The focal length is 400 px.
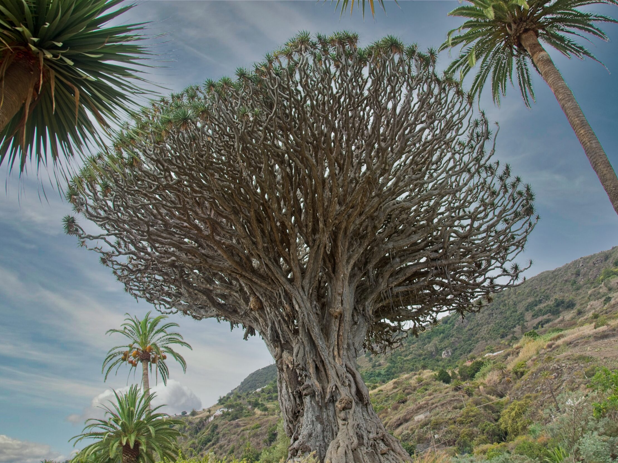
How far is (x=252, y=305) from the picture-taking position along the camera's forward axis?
9468 millimetres

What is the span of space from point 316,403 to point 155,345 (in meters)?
15.3

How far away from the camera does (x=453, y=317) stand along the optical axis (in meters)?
60.3

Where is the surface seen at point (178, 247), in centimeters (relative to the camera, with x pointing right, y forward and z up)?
(-291, 906, -35)

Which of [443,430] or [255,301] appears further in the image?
[443,430]

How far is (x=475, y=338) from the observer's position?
49834 millimetres

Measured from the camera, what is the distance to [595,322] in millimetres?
30826

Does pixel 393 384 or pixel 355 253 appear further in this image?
pixel 393 384

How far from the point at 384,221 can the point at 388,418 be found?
73.6 feet

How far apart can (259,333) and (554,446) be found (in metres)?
7.81

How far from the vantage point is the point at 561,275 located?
56420 millimetres

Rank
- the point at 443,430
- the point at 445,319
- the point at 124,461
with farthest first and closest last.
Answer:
1. the point at 445,319
2. the point at 443,430
3. the point at 124,461

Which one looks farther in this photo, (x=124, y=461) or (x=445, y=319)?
(x=445, y=319)

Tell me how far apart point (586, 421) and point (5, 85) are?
11.4 m

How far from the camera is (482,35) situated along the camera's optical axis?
9.47 m

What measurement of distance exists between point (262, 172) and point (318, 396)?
4.77 metres

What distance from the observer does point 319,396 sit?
8.10m

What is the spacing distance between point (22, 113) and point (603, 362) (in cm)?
2542

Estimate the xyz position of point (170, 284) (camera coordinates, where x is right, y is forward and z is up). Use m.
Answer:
(-3.77, 11.07, -1.44)

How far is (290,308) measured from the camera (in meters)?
8.99

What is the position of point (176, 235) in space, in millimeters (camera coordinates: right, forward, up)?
(-3167, 9669, -106)

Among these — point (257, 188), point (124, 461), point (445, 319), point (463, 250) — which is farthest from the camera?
point (445, 319)

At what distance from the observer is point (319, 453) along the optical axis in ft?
24.3
